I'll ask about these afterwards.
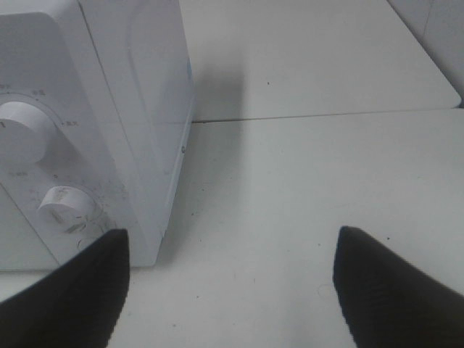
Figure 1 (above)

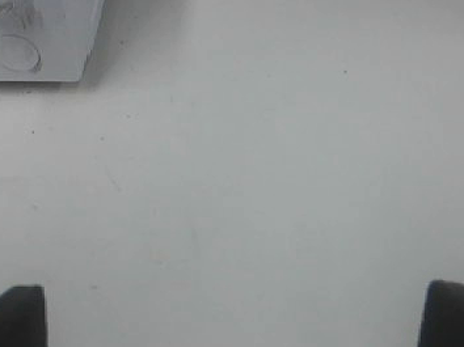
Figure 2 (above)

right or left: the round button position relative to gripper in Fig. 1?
left
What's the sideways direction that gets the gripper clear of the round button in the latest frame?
right
